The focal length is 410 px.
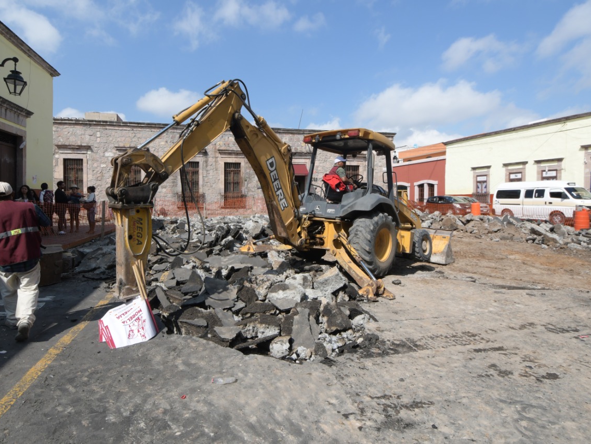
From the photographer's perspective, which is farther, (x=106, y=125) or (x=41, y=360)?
(x=106, y=125)

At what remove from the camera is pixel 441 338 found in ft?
14.6

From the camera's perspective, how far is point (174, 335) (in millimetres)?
4261

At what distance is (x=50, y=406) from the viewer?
2.95 m

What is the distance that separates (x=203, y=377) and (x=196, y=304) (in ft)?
5.10

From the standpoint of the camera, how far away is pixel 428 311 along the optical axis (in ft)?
17.6

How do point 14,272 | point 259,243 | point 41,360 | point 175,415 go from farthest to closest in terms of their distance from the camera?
point 259,243
point 14,272
point 41,360
point 175,415

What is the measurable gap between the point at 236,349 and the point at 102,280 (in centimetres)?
415

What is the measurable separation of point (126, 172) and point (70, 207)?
360 inches

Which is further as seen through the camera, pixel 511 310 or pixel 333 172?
pixel 333 172

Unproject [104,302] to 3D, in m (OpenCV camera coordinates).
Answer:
(-2.68, 1.12, 5.78)

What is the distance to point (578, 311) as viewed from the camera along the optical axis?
5.52 m

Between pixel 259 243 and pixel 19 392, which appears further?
pixel 259 243

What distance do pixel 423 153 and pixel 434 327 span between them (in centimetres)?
3466

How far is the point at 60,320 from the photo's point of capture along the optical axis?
4.93 metres

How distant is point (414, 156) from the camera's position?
121 feet

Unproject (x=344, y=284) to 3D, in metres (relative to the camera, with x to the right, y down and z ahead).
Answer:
(0.68, 0.85, 5.60)

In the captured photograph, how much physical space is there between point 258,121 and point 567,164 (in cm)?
2345

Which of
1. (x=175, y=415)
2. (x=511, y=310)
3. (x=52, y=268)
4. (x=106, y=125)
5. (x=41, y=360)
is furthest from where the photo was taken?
(x=106, y=125)

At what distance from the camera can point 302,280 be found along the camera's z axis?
5730 millimetres

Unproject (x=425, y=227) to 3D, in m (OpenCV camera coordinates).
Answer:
(5.00, 0.20, 15.71)

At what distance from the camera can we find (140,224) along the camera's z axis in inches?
164

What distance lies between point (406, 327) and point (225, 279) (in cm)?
289
